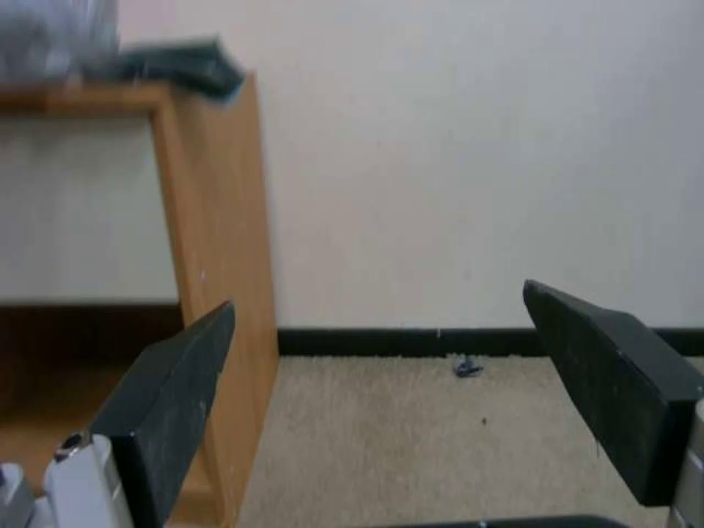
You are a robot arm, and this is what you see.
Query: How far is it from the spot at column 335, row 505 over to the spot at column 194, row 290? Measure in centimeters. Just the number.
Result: 31.7
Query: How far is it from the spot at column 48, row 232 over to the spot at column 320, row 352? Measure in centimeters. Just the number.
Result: 54.2
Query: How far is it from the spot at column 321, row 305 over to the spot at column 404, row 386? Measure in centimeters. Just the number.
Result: 22.6
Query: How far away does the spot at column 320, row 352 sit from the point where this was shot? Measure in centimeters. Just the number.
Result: 82.0
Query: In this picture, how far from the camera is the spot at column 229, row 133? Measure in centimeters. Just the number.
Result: 52.3
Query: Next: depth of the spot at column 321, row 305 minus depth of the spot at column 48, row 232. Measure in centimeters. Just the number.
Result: 43.9
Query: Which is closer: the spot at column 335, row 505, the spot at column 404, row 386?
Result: spot at column 335, row 505
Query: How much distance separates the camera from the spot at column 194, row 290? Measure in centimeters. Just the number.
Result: 41.3
